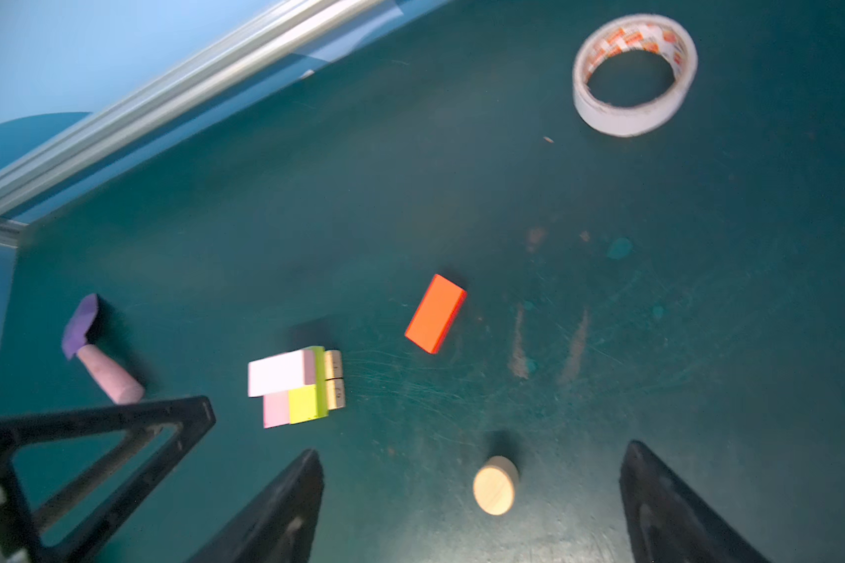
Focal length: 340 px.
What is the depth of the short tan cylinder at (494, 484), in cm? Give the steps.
True span ≈ 3.0 cm
Endpoints: (474, 480), (515, 489)
Apparent span = √((515 − 474)² + (489 − 480)²) = 42 px
Distance from the camera = focal length × true span ÷ apparent span = 340 × 3.0 ÷ 42 = 24.3 cm
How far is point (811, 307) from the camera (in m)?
0.227
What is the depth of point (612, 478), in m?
0.242
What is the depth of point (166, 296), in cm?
42.8
